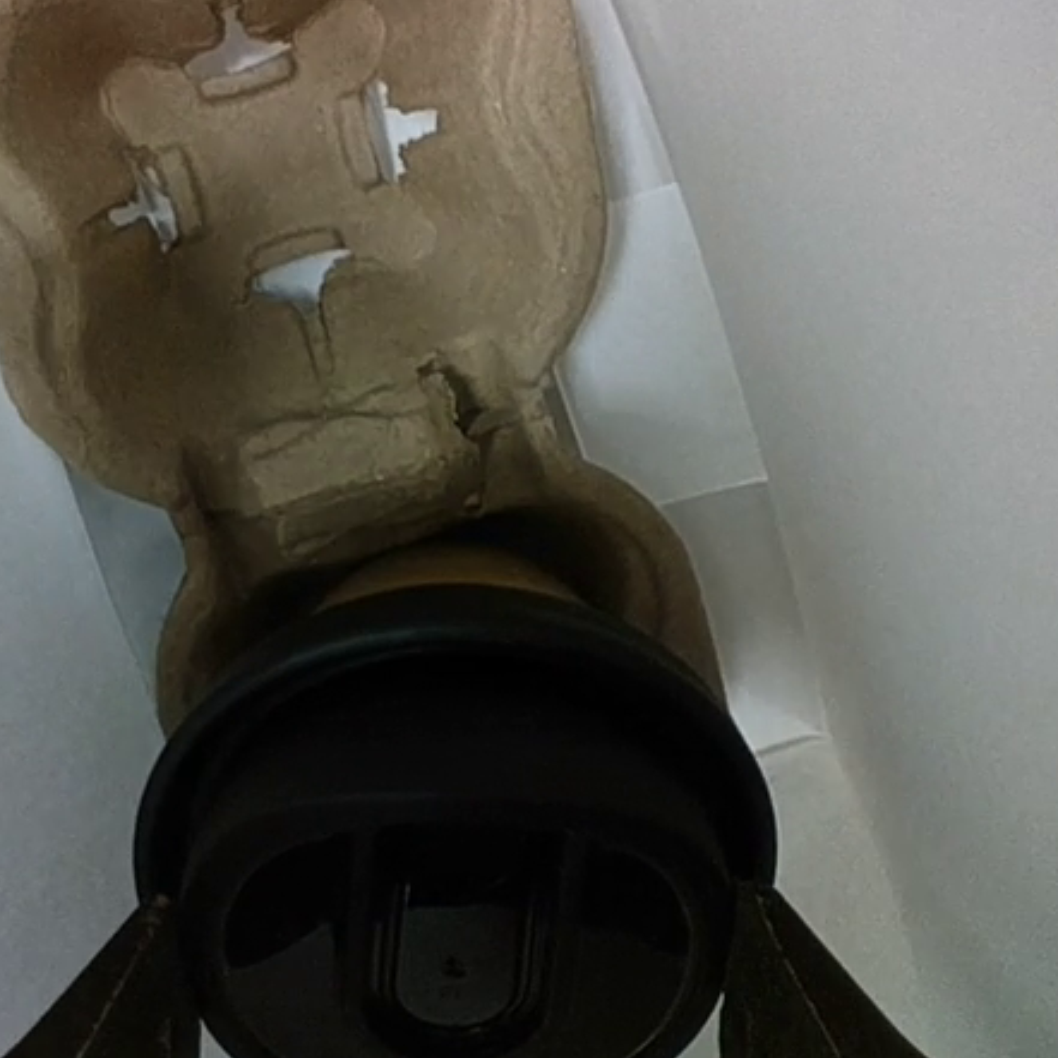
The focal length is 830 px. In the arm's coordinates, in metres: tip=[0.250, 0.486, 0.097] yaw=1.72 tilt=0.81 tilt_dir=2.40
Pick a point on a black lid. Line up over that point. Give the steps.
Black lid: at (454, 886)
Where the gripper would land: (457, 949)
Error right in the picture ~ -0.004 m
Error up in the picture ~ 0.012 m
Picture right, in the arm's axes = (cos(yaw), sin(yaw)) = (cos(1.72), sin(1.72)) = (-0.149, 0.989)
Picture up, in the arm's axes = (-sin(yaw), cos(yaw)) = (-0.989, -0.149)
Move = error right * picture right + error up * picture up = -0.004 * (-0.149, 0.989) + 0.012 * (-0.989, -0.149) = (-0.011, -0.006) m
Target = tip + move = (0.250, 0.486) + (-0.011, -0.006) = (0.239, 0.480) m
Length of the move = sqrt((-0.011)**2 + (-0.006)**2) = 0.013 m
Lined up before the move (within 0.02 m)? 0.013 < 0.02, so yes
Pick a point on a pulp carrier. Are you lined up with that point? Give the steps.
Pulp carrier: at (265, 241)
Where the gripper would land: (457, 949)
Error right in the picture ~ -0.001 m
Error up in the picture ~ 0.102 m
Picture right, in the arm's axes = (cos(yaw), sin(yaw)) = (cos(1.72), sin(1.72)) = (-0.149, 0.989)
Picture up, in the arm's axes = (-sin(yaw), cos(yaw)) = (-0.989, -0.149)
Move = error right * picture right + error up * picture up = -0.001 * (-0.149, 0.989) + 0.102 * (-0.989, -0.149) = (-0.101, -0.016) m
Target = tip + move = (0.250, 0.486) + (-0.101, -0.016) = (0.149, 0.470) m
Length of the move = sqrt((-0.101)**2 + (-0.016)**2) = 0.102 m
Lined up (within 0.02 m)? 0.102 >= 0.02, so no
